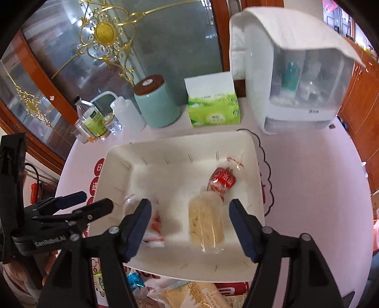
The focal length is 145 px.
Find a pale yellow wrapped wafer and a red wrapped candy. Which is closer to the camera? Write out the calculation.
Pale yellow wrapped wafer: pixel (206, 223), depth ~ 23.8 cm
Red wrapped candy: pixel (221, 182), depth ~ 26.8 cm
Compare the depths: 23.8 < 26.8
Closer: pale yellow wrapped wafer
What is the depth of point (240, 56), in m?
0.263
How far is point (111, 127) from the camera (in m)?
0.441
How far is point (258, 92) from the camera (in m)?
0.255
